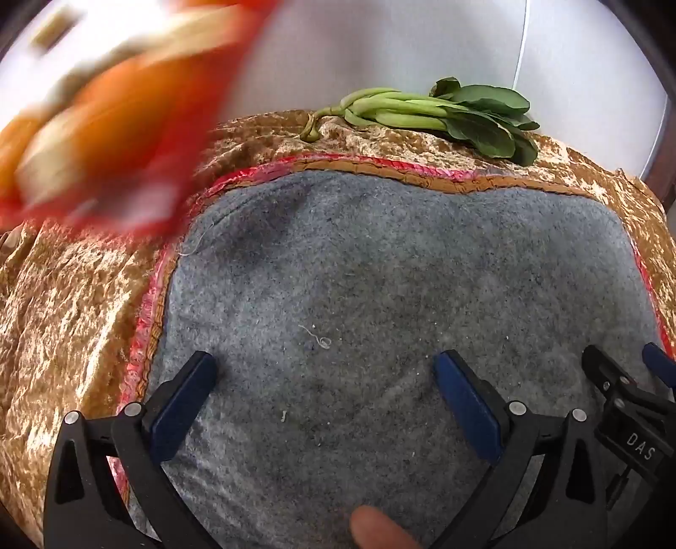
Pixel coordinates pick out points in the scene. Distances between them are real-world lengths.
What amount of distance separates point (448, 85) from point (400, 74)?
51mm

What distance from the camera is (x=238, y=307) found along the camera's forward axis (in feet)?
0.38

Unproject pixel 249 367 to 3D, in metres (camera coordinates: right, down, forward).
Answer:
(-0.032, 0.039, 0.103)

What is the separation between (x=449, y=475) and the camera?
72 millimetres

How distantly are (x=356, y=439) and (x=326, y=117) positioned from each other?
0.858 ft

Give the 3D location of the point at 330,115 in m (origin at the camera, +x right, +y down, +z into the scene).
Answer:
(0.005, -0.161, 0.226)

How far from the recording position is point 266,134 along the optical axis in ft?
0.69

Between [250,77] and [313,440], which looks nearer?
[313,440]

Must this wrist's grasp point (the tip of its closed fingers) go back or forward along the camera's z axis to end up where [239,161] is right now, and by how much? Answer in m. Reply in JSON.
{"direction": "forward", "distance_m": 0.039}

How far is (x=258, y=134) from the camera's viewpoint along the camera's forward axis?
0.690 feet

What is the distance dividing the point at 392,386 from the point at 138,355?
0.389 ft

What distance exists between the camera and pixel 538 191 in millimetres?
139

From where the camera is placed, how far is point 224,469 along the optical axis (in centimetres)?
7.6

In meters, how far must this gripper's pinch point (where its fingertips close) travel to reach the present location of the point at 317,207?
0.07

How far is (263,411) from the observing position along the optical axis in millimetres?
93

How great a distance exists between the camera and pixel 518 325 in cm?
10.6

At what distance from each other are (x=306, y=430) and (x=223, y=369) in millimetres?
44

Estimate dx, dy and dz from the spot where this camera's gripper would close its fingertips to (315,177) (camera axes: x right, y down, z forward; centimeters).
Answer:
(-0.5, -9.2, 1.3)

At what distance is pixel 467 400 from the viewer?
0.245 feet

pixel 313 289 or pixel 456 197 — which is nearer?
pixel 313 289

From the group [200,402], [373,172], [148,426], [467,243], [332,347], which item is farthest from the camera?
[373,172]

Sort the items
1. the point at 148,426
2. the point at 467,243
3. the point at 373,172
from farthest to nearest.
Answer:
the point at 373,172 > the point at 467,243 > the point at 148,426

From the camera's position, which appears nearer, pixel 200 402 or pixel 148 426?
pixel 148 426

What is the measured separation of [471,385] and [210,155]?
23.6 cm

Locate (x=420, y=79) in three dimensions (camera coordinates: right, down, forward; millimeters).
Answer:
(99, -205, 200)

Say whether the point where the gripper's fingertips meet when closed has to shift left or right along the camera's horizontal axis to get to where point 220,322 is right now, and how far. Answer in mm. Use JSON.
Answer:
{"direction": "left", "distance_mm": 48}

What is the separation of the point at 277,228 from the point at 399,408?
104 mm
